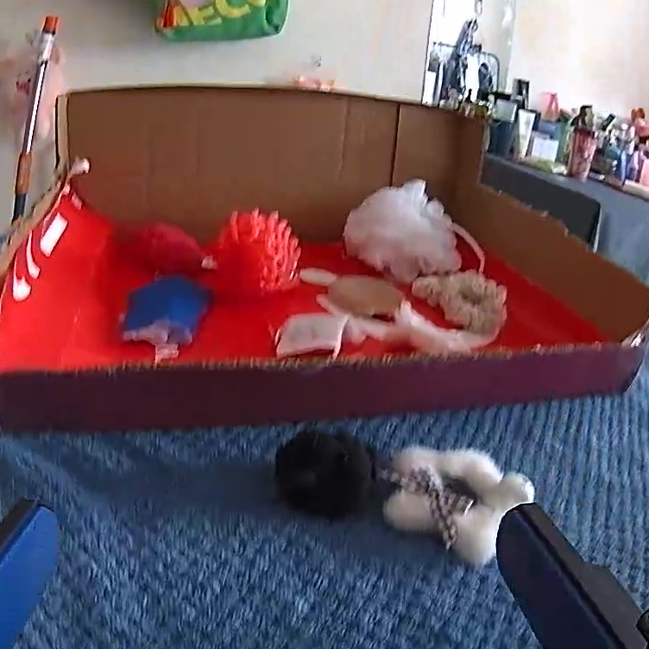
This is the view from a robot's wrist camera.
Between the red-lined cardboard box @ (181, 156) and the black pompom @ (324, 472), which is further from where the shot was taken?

the red-lined cardboard box

